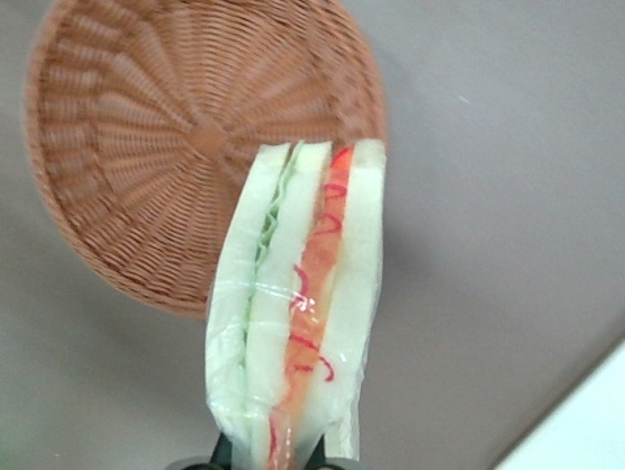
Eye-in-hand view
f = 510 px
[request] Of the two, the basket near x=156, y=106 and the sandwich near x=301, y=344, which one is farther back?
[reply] The basket is more distant.
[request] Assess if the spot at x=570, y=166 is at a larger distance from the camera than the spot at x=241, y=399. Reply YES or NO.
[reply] YES
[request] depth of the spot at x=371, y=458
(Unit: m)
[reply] Somewhere near 0.502 m.
